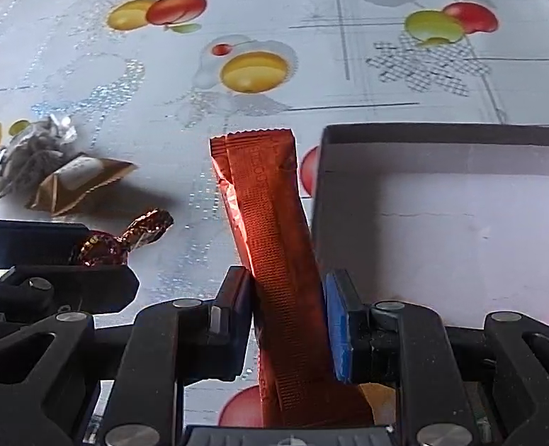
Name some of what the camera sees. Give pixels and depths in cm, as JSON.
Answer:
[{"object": "orange stick pack", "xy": [273, 237], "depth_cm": 15.5}]

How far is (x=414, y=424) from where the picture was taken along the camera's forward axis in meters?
0.06

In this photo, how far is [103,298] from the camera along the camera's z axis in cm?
18.5

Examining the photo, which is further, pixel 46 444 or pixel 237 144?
pixel 237 144

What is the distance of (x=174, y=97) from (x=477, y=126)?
22.9cm

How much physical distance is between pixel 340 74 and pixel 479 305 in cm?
21.5

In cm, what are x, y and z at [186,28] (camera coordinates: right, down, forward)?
(-8.2, -17.7, 45.7)

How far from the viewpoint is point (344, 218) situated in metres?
0.31

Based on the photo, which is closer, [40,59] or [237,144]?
[237,144]

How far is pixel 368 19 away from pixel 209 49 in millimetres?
145

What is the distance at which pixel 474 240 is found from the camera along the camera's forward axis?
293 mm

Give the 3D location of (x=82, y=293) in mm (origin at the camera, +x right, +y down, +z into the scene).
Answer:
(-67, 26, 176)

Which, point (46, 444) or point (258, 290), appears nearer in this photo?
point (46, 444)

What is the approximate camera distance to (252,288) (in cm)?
14.6

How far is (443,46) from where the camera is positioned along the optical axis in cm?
40.8

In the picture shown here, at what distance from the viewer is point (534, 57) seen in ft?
1.28

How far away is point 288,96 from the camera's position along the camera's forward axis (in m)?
0.39

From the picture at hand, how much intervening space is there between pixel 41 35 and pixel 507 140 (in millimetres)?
450
